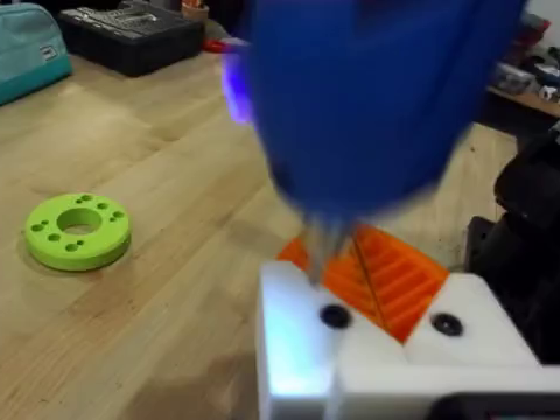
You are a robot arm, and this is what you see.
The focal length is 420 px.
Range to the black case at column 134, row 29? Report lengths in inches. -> It's 26.9in away.
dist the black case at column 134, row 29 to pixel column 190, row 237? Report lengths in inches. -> Estimated: 17.6in.
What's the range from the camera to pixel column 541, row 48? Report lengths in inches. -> Depth: 73.1in.
